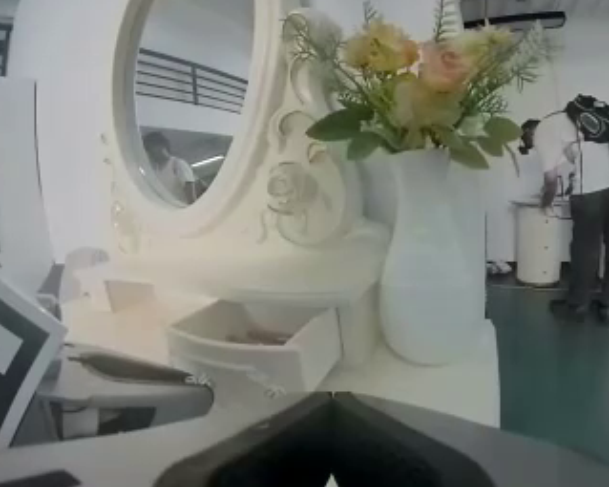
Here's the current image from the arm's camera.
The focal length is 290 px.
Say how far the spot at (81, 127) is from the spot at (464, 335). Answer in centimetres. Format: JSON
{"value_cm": 118.9}
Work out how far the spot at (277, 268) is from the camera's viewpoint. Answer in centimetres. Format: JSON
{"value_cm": 35.5}
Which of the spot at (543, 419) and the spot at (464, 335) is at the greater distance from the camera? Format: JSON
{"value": "spot at (543, 419)"}
